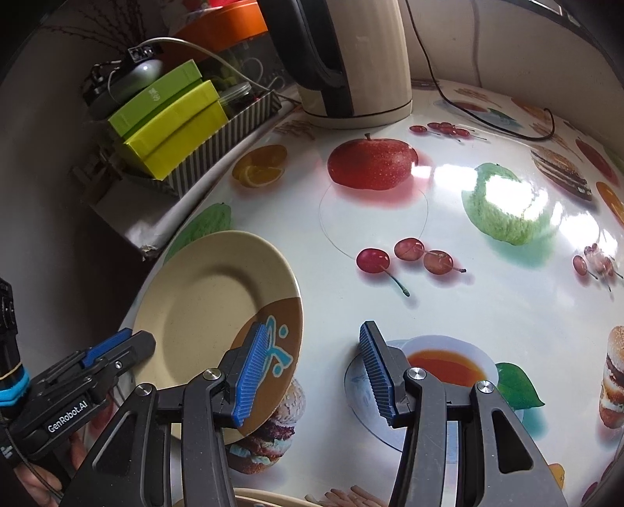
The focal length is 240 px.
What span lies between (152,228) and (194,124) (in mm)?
156

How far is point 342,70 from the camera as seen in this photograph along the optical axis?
0.569ft

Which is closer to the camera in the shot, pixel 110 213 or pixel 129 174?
pixel 129 174

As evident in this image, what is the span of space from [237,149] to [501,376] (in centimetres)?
37.5

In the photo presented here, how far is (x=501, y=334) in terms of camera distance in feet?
0.330

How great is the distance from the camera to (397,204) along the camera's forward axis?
0.164 metres

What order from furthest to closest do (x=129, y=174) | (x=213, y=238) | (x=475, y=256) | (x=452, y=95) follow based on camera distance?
(x=129, y=174), (x=452, y=95), (x=213, y=238), (x=475, y=256)

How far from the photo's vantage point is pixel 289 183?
20.8 centimetres

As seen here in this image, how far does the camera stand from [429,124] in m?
0.210

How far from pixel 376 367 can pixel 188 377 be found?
122mm

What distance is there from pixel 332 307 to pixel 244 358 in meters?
0.066

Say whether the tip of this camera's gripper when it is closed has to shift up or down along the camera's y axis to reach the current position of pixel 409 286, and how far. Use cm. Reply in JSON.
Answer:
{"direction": "up", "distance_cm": 2.4}

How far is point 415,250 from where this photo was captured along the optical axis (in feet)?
0.468

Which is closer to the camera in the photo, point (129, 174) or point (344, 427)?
point (344, 427)

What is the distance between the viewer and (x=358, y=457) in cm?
9.3

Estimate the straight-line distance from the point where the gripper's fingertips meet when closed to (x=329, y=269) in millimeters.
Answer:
43

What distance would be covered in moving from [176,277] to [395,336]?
165mm

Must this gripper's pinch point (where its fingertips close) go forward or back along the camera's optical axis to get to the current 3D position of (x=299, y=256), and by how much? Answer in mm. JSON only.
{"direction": "forward", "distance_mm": 35}

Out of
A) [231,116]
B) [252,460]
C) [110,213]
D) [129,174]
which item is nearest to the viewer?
[252,460]

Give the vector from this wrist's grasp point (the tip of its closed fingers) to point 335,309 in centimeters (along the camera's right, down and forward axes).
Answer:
(1.3, -1.0, 1.0)

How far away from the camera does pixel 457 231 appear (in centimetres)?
14.0

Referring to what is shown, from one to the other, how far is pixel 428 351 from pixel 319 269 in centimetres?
8.3

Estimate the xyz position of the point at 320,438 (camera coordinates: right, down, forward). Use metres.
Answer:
(0.005, 0.092, 0.103)

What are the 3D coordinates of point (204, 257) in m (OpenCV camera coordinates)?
(-0.082, -0.005, 0.170)

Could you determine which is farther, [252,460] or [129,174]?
[129,174]

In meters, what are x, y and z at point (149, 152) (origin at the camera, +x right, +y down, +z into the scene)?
(-0.211, -0.145, 0.233)

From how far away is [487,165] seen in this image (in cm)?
16.1
